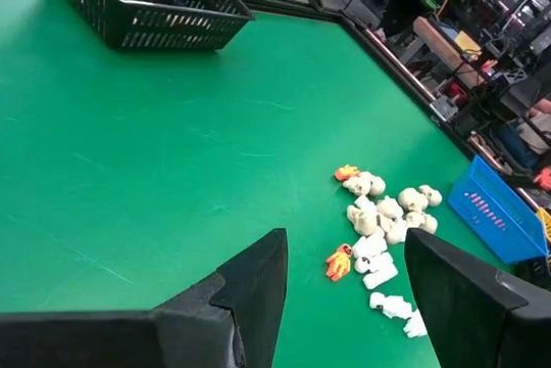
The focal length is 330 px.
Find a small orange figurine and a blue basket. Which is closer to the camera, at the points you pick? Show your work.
Small orange figurine: at (339, 260), depth ~ 26.6 cm
Blue basket: at (487, 203), depth ~ 45.3 cm
Comparison: 26.6 < 45.3
Closer to the camera: small orange figurine
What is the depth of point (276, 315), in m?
0.09
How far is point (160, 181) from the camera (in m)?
0.21
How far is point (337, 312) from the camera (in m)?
0.23
